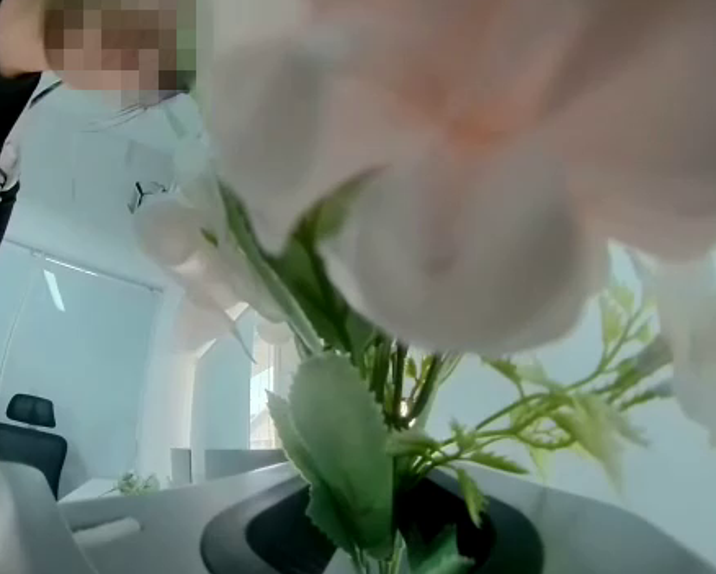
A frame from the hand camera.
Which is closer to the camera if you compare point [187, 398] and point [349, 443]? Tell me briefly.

Pretty sure it's point [349, 443].

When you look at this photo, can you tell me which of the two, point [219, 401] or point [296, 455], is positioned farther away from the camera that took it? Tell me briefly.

Point [219, 401].

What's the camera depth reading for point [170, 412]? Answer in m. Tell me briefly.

Estimated at 1.48 m.

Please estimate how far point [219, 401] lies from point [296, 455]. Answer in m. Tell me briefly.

About 1.40 m apart.

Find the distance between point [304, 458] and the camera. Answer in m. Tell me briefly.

Roughly 0.07 m from the viewpoint.

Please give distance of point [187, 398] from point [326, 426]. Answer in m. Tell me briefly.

Just about 2.09 m.

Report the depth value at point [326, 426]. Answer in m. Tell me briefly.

Point [326, 426] sits about 0.07 m away.

